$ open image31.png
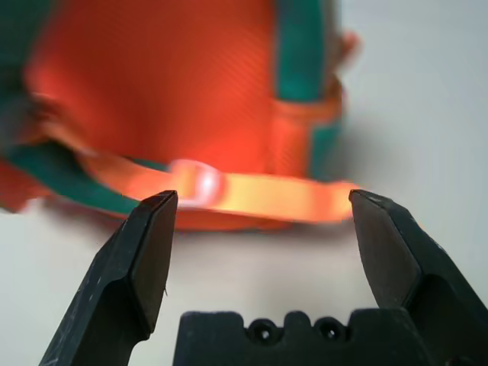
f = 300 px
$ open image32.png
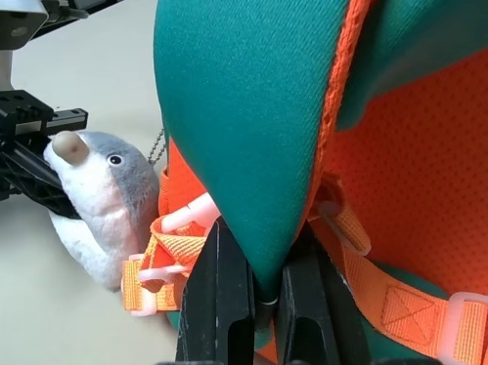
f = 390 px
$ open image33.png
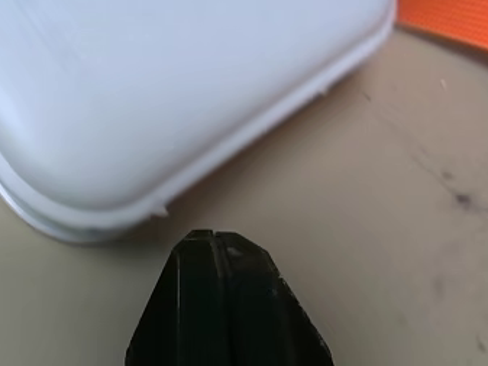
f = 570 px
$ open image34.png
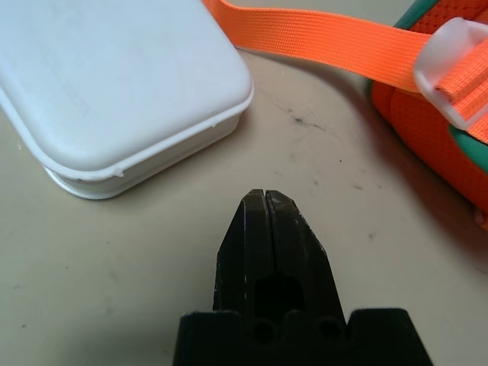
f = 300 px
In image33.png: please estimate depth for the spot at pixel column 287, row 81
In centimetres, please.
11.4

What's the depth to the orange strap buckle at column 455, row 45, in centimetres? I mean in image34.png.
10.7

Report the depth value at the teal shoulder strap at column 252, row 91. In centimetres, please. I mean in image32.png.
7.9

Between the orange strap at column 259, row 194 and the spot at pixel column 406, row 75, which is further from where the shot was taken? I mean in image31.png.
spot at pixel column 406, row 75

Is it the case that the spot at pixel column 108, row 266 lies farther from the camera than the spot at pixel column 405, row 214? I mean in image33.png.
No

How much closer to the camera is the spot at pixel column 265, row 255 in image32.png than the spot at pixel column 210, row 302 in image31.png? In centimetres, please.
13.7

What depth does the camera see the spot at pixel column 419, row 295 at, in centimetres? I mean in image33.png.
14.0

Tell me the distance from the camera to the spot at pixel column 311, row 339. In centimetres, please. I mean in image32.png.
7.9

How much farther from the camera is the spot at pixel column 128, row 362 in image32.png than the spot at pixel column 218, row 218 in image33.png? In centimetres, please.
12.2

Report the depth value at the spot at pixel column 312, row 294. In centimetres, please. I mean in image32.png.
8.4

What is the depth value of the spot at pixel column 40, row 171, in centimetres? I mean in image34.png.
11.1

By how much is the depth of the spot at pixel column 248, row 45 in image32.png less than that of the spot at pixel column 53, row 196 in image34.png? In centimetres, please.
3.2

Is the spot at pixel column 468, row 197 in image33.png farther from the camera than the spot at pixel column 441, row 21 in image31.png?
No

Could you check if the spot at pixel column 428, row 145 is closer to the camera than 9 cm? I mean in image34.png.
No

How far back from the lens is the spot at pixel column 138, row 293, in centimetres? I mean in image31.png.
7.9

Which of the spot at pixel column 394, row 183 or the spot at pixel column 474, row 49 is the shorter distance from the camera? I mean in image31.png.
spot at pixel column 394, row 183

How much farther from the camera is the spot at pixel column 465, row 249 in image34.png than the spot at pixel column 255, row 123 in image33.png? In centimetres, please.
6.1

